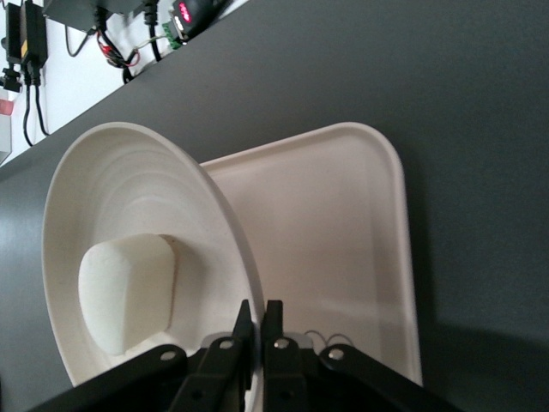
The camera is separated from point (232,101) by 28.4 cm.
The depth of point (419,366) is 17.6 cm.
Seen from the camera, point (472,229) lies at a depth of 16.7 cm.
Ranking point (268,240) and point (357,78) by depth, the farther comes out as point (268,240).
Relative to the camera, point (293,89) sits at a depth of 24.3 cm.
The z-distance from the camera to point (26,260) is 64.1 cm.
